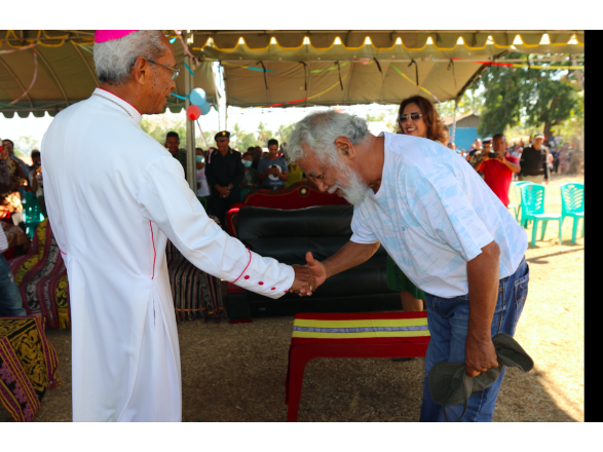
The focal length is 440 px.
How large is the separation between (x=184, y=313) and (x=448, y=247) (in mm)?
3532

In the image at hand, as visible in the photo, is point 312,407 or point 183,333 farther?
point 183,333

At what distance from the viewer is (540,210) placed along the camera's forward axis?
8058 mm

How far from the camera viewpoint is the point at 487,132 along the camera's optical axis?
29961 millimetres

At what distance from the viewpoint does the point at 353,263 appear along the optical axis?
2272 millimetres

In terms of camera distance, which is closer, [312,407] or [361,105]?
[312,407]

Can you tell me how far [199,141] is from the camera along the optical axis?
46.8ft

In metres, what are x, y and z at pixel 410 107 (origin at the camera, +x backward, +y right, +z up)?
(-3.62, 0.89, 0.97)

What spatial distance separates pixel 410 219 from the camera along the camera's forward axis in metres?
1.59

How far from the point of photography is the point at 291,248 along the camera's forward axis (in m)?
4.52

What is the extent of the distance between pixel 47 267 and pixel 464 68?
8.85m

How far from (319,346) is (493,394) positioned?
1073 millimetres

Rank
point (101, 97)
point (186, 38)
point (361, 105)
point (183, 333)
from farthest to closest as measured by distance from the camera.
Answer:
point (361, 105) → point (186, 38) → point (183, 333) → point (101, 97)

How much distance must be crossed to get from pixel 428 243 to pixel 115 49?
1342mm

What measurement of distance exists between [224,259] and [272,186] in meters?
7.06

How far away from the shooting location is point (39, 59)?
416 inches

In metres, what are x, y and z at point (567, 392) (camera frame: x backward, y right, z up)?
(-3.03, 1.80, -1.13)

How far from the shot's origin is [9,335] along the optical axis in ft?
8.94

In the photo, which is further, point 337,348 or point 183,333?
point 183,333

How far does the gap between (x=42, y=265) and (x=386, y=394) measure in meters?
3.64

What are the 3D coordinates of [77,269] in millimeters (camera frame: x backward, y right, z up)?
(-1577, -815, -159)

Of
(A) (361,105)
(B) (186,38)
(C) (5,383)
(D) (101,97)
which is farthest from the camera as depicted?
(A) (361,105)

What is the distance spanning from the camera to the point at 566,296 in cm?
516
